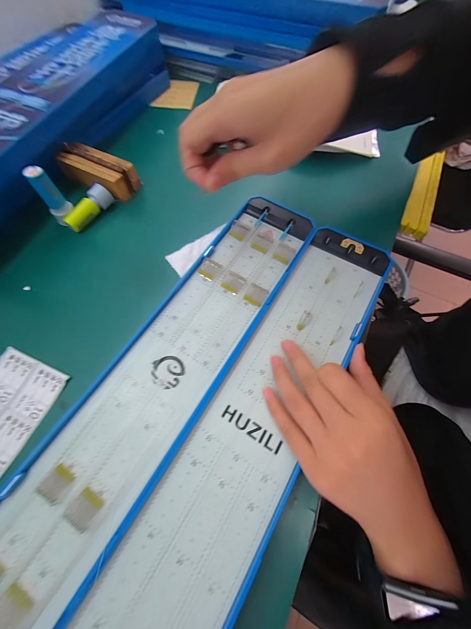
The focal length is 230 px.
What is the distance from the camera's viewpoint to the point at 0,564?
0.155 metres

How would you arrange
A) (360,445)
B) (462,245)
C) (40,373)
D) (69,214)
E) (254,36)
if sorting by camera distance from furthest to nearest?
(462,245) > (254,36) > (69,214) > (40,373) > (360,445)

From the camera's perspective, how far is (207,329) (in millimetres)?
225

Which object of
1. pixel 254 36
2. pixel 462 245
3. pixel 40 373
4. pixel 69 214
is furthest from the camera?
pixel 462 245

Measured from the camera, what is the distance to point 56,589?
0.150 metres

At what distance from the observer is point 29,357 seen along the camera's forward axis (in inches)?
8.39

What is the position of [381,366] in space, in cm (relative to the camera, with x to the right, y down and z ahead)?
(19.6, 6.9, 31.5)

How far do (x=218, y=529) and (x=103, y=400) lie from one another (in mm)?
131

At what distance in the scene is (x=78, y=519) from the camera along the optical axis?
16.5 cm

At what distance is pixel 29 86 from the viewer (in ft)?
0.893

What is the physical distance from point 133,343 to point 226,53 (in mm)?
484

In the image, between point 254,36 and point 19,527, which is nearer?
point 19,527

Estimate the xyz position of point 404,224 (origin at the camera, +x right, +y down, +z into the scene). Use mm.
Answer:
(198, -106, 275)

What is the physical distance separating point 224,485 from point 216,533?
0.028 metres

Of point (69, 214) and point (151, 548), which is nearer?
point (151, 548)

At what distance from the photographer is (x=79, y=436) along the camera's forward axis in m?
0.186

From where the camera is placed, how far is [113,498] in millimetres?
170

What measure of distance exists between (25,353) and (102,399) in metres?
0.091

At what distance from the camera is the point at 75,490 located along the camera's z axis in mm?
172

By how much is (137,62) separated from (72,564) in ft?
1.888

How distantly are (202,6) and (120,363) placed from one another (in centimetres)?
56.2

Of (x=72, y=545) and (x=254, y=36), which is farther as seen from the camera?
(x=254, y=36)

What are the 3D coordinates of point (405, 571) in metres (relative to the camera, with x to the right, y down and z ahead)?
(0.108, 0.163, 0.149)
